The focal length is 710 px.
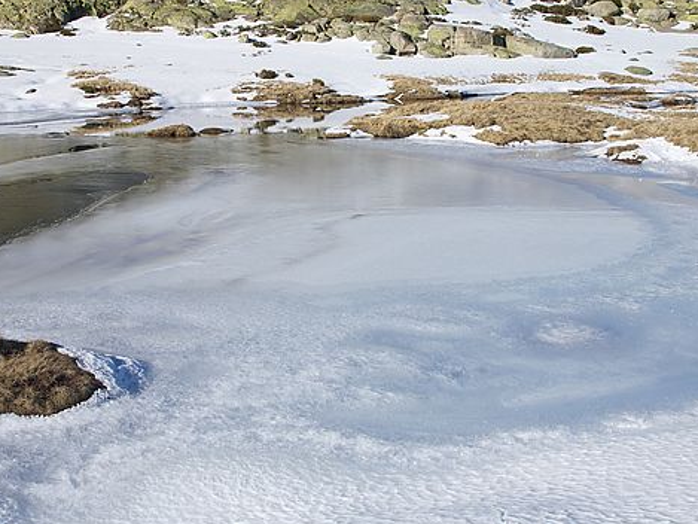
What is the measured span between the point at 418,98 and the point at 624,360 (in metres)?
35.1

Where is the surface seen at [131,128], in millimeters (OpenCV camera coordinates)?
(-9177, -5658, 30159)

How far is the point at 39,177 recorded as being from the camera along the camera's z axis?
61.2 ft

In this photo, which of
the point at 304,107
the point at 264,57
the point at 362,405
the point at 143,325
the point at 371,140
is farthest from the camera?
the point at 264,57

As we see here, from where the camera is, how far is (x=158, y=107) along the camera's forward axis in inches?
1516

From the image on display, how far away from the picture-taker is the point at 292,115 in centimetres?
3522

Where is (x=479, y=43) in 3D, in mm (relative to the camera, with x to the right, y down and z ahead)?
(10522, -17493, 56504)

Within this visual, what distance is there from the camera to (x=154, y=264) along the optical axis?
35.1 ft

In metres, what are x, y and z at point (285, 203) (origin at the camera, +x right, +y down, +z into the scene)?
(-1.35, -1.26, 15.15)

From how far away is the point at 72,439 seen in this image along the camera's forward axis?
5479 millimetres

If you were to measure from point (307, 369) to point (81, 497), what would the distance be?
2.50 metres

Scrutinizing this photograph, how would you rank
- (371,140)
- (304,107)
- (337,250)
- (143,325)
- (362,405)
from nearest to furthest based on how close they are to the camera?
(362,405) → (143,325) → (337,250) → (371,140) → (304,107)

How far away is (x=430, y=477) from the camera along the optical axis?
16.0 ft

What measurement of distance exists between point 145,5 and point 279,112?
33.7 metres

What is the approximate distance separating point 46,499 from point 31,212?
11.0m

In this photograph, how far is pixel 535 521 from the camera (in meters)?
4.01

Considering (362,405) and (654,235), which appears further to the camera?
(654,235)

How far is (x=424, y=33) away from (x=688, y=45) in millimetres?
25186

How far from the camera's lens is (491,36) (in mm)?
57218

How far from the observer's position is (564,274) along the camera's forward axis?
9755 millimetres

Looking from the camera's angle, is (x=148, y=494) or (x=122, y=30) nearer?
(x=148, y=494)

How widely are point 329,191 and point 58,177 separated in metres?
7.44

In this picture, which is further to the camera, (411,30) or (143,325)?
(411,30)
